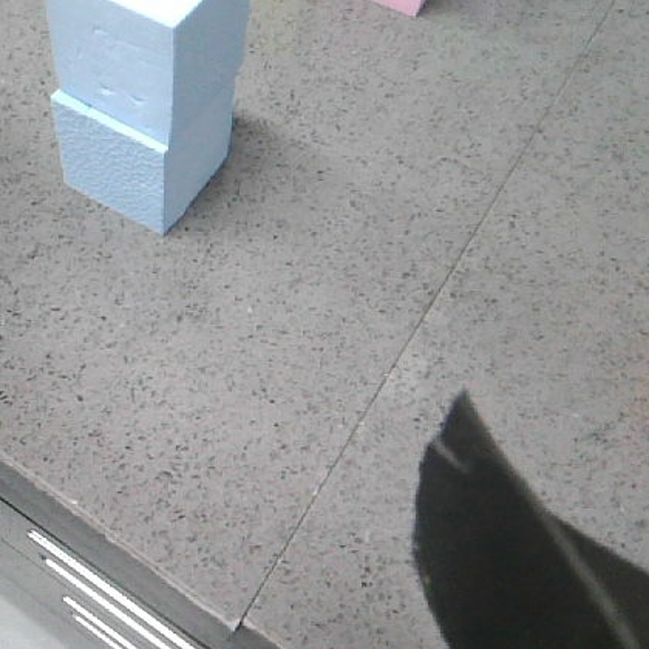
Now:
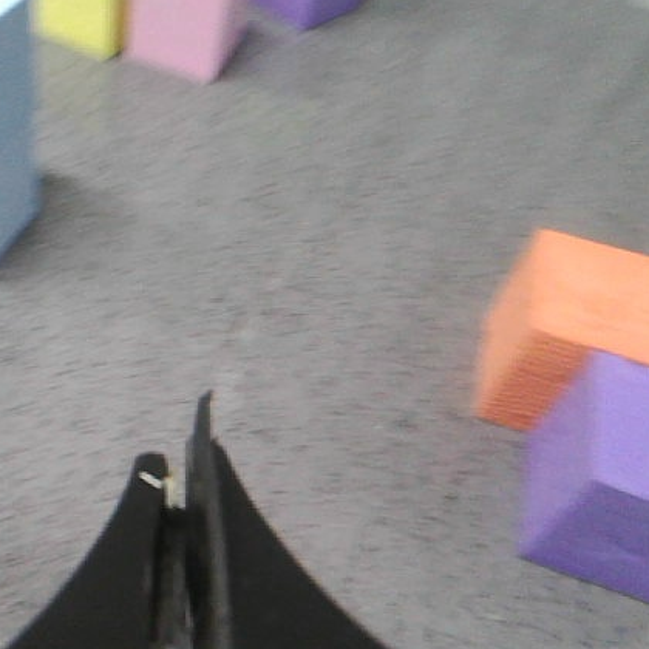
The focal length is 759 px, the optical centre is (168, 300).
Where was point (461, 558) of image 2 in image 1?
hidden
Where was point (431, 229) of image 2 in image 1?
[648, 213]
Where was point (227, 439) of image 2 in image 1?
[411, 428]
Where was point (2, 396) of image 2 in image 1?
[192, 353]
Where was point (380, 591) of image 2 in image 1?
hidden
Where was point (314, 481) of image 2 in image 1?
hidden
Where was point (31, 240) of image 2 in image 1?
[222, 189]
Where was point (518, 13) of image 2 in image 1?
out of view
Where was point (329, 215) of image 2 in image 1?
[536, 187]
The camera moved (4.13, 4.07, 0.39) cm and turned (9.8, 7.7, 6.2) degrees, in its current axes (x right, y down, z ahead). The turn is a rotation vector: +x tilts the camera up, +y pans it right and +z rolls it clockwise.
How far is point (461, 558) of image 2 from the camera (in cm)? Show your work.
Same point in image 1: hidden, so can't triangulate
Depth by eye ≈ 28.8 cm
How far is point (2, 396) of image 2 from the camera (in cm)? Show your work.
Same point in image 1: (192, 353)
Lens distortion: small
Without the rotation = (192, 353) rotated by (-9.8, -7.7, -6.2) degrees = (102, 489)
Disparity in x = 102 - 2 = 100 px
Pixels from centre = 102 - 168 = -66 px
Depth = (focal length · move right - pixels from centre · move ahead) / disparity = (759 · 4.13 - (-66) · 0.39) / 100 = (3134.67 - (-25.74)) / 100 = 3160.41 / 100 = 31.6 cm
